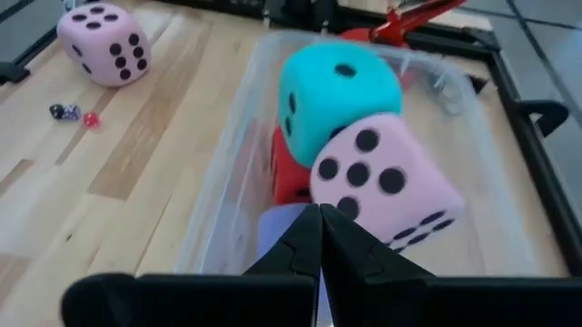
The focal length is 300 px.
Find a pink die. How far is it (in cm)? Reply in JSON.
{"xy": [102, 35], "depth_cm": 35.3}
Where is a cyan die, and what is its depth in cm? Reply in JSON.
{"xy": [340, 86], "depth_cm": 21.1}
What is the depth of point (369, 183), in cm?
19.3
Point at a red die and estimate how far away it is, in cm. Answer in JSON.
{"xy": [289, 173], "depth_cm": 26.3}
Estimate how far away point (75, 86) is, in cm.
40.4
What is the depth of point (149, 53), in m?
0.414
